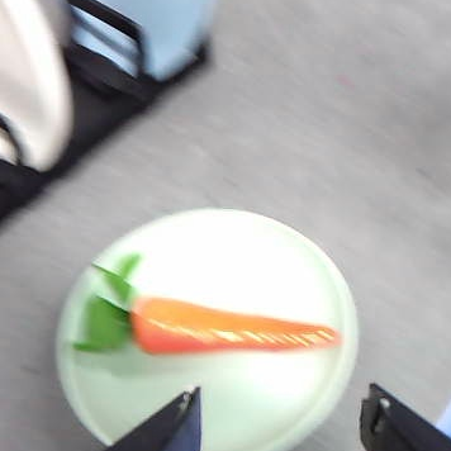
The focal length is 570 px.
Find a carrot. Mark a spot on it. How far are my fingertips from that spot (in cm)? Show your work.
Where the fingertips would meet: pixel (282, 404), depth ≈ 13.3 cm
Carrot: pixel (167, 326), depth ≈ 40.2 cm
Ahead = object depth − fingertip depth = 40.2 − 13.3 = 26.9 cm
Right of the fingertips ≈ -8.0 cm
Down from the fingertips ≈ 0.0 cm
Straight-line distance = √(ahead² + right² + down²) = √(26.9² + (-8.0)² + 0.0²) = 28.1 cm
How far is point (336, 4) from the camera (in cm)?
61.7
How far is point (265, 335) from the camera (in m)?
0.411
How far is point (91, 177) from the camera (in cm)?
50.6
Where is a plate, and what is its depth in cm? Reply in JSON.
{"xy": [221, 259], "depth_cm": 45.4}
